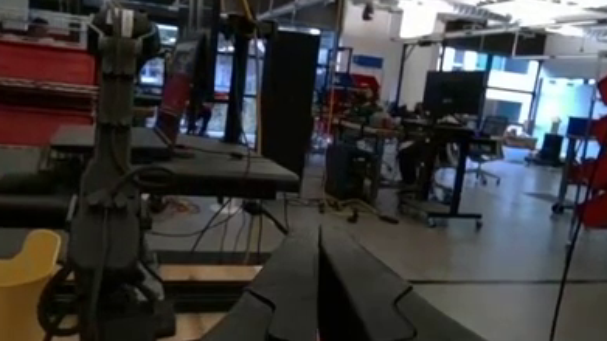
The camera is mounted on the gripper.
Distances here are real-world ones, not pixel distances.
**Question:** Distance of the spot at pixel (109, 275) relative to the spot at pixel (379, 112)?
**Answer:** ~511.4 cm

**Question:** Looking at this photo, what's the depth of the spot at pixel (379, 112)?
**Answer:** ~539.6 cm

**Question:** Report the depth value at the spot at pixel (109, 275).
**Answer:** ~42.0 cm

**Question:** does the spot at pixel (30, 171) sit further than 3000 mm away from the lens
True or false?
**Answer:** false

